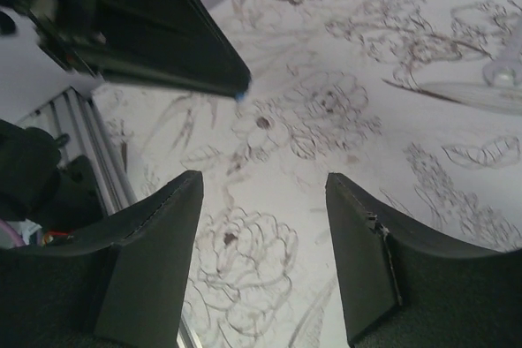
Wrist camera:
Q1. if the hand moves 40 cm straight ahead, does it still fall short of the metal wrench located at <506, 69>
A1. no

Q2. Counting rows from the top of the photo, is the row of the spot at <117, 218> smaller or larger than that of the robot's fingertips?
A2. larger

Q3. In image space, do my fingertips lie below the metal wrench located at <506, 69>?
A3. yes

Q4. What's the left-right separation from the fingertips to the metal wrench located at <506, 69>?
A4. right by 266 mm

